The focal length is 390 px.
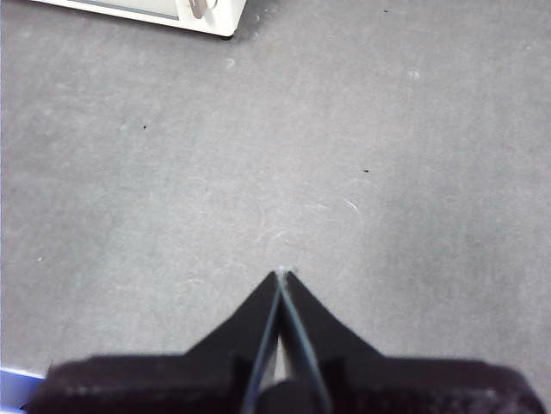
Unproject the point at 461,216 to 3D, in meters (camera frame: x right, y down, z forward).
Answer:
(0.185, 0.011, 0.402)

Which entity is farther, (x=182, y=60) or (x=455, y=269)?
(x=182, y=60)

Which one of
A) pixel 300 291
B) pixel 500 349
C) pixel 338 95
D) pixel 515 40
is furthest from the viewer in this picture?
pixel 515 40

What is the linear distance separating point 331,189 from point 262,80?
160mm

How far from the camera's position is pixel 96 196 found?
39.2cm

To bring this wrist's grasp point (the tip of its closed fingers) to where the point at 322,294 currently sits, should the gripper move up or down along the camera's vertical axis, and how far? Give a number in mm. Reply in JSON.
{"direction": "down", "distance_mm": 57}

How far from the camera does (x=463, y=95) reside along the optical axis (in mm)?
465

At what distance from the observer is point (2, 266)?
360 mm

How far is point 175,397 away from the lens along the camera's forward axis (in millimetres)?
52

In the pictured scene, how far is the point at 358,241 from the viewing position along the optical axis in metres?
0.39

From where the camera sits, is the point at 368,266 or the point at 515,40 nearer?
the point at 368,266

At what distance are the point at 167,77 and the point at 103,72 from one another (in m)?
0.07

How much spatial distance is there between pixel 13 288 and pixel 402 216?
375 mm

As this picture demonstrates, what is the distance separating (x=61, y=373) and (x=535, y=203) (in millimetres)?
467

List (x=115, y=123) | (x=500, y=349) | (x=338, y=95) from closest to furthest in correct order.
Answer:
(x=500, y=349) → (x=115, y=123) → (x=338, y=95)

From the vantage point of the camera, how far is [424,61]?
1.587 ft

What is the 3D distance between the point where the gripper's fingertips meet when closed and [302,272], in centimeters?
24.1

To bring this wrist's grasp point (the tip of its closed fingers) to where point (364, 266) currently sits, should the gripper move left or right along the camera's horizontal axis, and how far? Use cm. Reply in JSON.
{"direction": "right", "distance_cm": 8.0}

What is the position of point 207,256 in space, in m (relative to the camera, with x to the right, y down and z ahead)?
(-0.072, 0.049, 0.373)

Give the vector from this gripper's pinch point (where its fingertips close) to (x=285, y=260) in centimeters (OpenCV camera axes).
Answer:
(0.3, 2.7, 24.1)

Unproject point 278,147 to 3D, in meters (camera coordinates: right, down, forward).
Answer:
(-0.004, -0.063, 0.425)

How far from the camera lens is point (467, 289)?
37.2 centimetres

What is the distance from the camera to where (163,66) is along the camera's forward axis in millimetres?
461

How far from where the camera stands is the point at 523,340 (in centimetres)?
35.5

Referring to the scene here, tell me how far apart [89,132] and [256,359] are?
0.41 m

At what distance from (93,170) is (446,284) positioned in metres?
0.37
